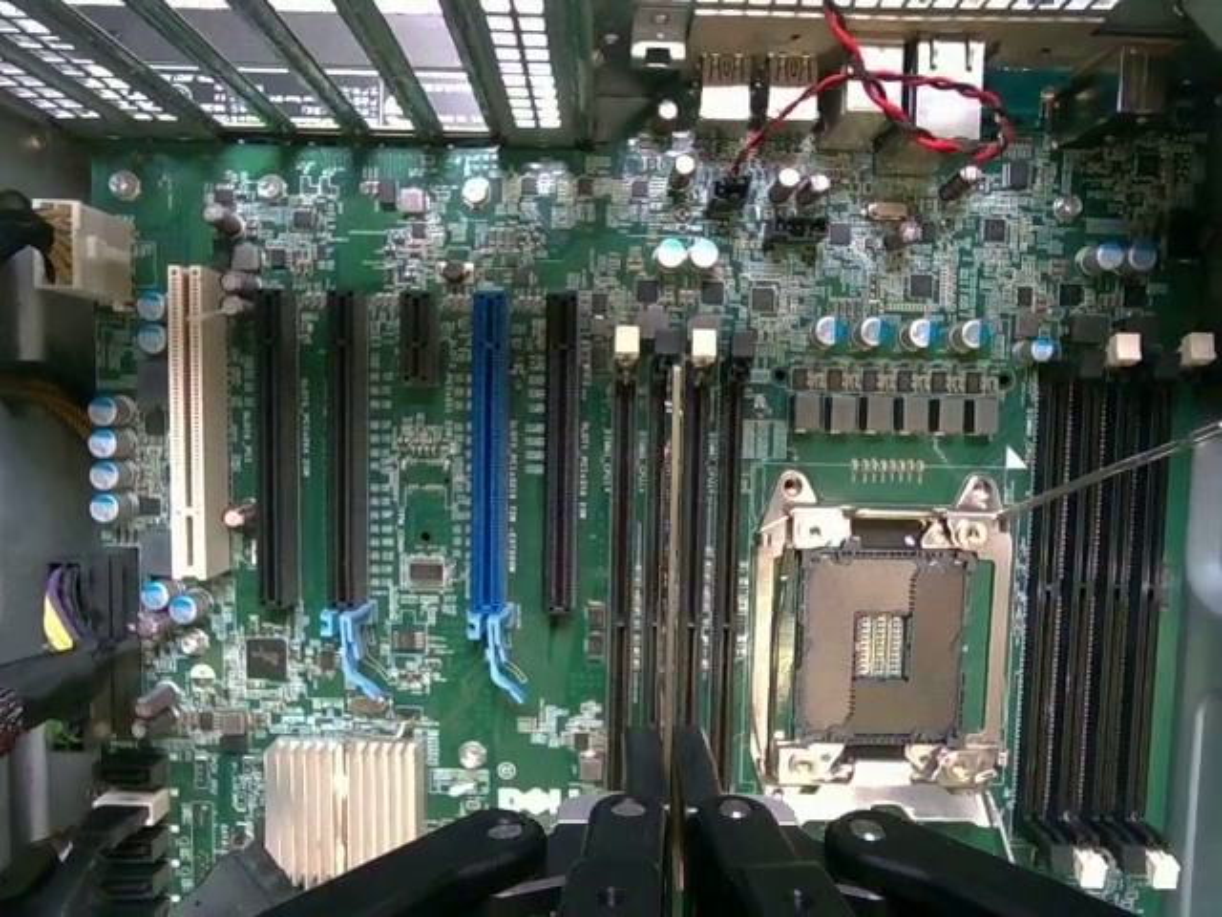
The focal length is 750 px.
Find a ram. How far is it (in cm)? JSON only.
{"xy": [673, 575], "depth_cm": 22.2}
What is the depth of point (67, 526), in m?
0.213
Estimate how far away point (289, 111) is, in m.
0.206
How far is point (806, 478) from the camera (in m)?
0.222
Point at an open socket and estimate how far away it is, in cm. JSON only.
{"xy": [883, 640], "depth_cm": 22.5}
